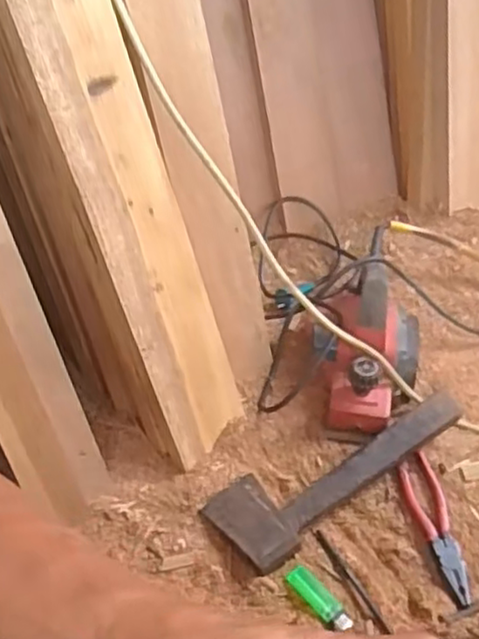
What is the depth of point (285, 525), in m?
0.800
